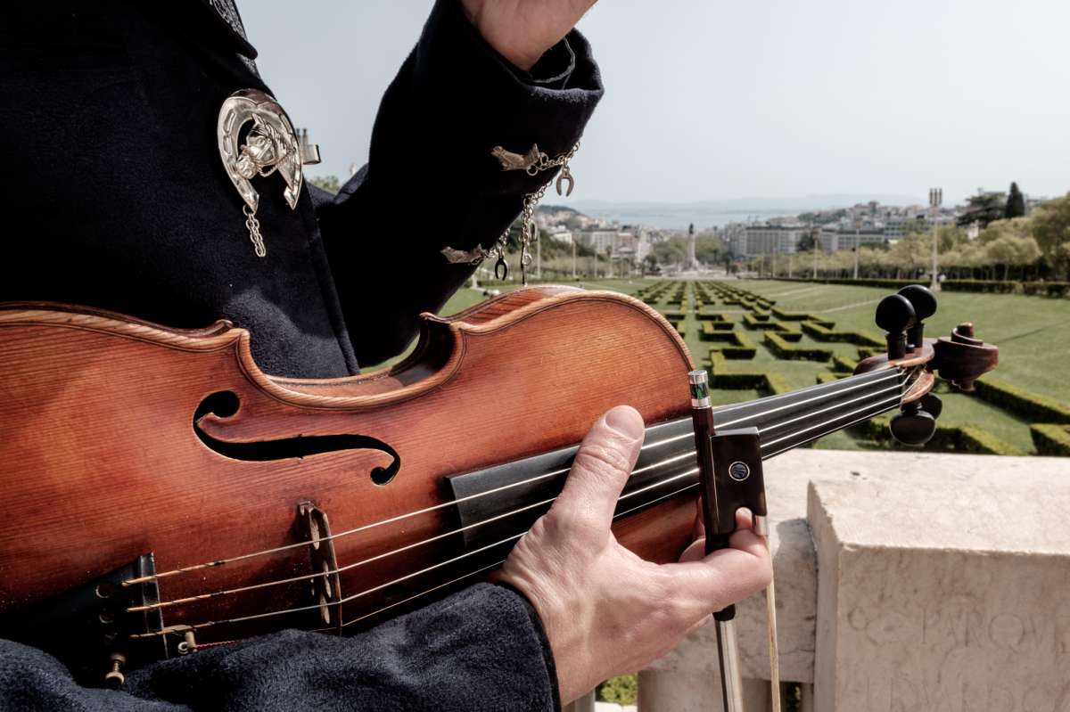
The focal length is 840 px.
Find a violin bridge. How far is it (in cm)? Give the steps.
Position in the image: (322, 566)
Edges: (309, 502), (338, 634)
Apparent size = sqrt((338 - 309)^2 + (634 - 502)^2) = 135 px
Physical size ≈ 4.6 cm
Depth = focal length * physical size / apparent size = 840 * 4.6 / 135 = 28.6 cm
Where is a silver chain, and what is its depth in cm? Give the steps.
Position in the image: (530, 212)
Edges: (501, 278), (577, 141)
Apparent size = sqrt((577 - 501)^2 + (278 - 141)^2) = 157 px
Physical size ≈ 8.2 cm
Depth = focal length * physical size / apparent size = 840 * 8.2 / 157 = 43.9 cm
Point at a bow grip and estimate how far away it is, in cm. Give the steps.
Position in the image: (733, 485)
Edges: (723, 547), (742, 428)
Apparent size = sqrt((742 - 723)^2 + (547 - 428)^2) = 121 px
Physical size ≈ 4.6 cm
Depth = focal length * physical size / apparent size = 840 * 4.6 / 121 = 31.9 cm
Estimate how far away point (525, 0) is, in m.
0.345
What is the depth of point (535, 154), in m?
0.382
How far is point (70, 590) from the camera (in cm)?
24.5
